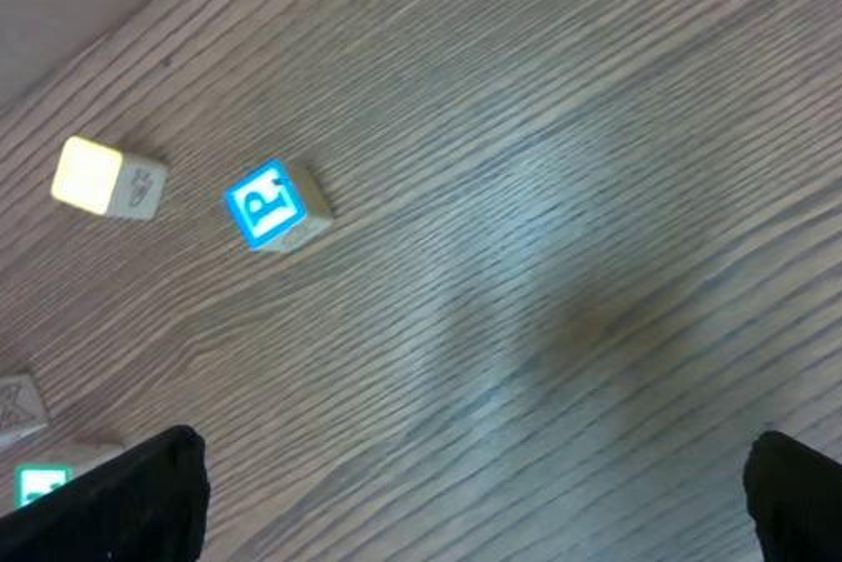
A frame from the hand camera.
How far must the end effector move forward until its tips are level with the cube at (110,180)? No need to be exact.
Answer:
The cube at (110,180) is 16 centimetres ahead.
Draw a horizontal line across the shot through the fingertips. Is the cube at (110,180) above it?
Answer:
Yes.
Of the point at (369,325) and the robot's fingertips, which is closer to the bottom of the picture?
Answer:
The robot's fingertips are nearer the bottom of the picture than the point at (369,325).
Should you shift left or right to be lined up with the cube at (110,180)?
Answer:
The answer is left.
